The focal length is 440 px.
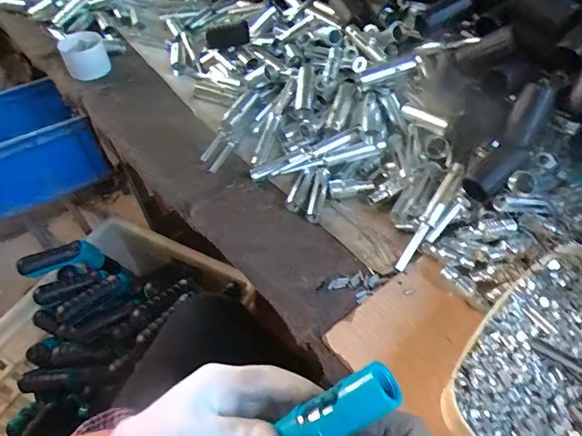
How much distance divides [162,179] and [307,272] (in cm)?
22.7

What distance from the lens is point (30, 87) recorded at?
35.06 inches

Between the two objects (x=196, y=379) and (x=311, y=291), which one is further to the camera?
(x=311, y=291)

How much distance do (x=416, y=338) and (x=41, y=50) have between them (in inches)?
28.12

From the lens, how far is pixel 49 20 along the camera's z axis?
0.770 m

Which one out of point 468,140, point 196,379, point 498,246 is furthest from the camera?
point 468,140

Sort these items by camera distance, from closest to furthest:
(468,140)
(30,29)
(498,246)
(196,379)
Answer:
1. (196,379)
2. (498,246)
3. (468,140)
4. (30,29)

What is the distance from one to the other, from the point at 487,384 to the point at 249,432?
0.178 m

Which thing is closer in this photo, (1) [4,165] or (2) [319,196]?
(2) [319,196]

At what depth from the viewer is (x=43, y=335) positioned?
0.801 m

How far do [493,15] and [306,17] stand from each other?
262 mm

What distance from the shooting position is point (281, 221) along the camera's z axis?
511mm

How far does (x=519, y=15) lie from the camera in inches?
17.62

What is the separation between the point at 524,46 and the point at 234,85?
36.6 cm

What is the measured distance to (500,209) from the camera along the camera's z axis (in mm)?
433

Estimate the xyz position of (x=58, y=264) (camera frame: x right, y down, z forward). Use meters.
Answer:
(-0.405, 0.081, 0.769)

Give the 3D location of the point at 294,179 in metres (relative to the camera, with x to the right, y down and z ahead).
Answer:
(0.004, -0.047, 0.536)

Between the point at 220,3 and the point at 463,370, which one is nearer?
the point at 463,370

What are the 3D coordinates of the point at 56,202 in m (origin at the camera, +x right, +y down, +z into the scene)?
(-0.637, -0.041, 1.202)

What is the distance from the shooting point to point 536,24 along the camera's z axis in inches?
17.45

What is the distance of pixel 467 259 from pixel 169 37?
1.946 feet

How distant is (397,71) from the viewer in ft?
1.778

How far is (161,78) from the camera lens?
2.297ft
